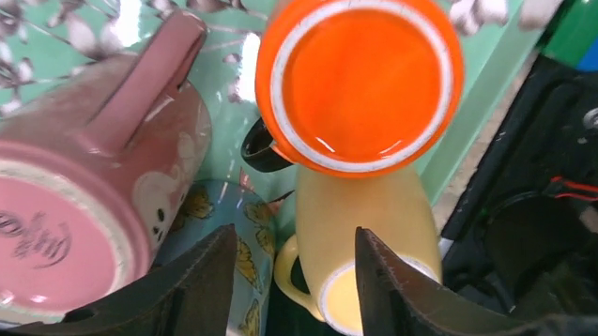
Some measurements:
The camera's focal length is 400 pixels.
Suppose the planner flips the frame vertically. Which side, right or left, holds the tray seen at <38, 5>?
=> left
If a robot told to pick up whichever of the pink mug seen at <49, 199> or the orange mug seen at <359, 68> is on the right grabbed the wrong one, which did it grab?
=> the pink mug
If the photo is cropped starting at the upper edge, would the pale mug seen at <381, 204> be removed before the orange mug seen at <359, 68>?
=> no
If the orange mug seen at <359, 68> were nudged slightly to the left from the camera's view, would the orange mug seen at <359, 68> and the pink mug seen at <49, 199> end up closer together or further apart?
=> closer together
